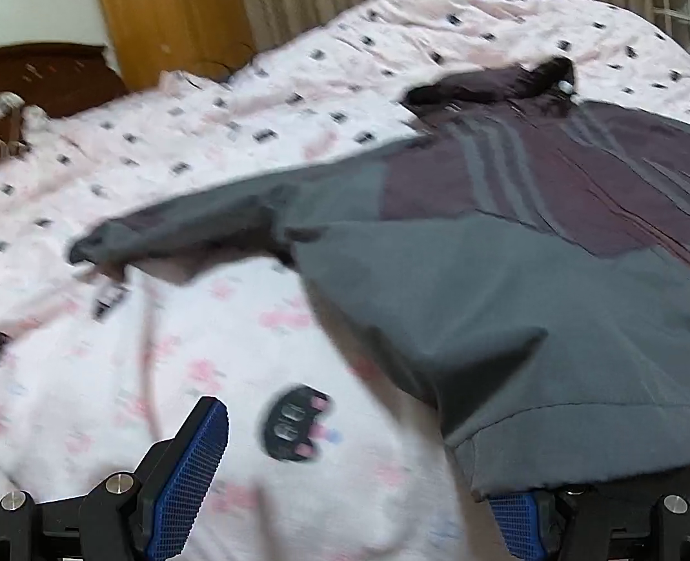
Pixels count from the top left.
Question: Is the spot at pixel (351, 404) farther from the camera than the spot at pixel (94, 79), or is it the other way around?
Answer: The spot at pixel (94, 79)

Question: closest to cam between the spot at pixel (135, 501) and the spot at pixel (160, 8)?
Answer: The spot at pixel (135, 501)

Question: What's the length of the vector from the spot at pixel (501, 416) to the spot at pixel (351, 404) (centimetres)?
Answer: 6.8 cm

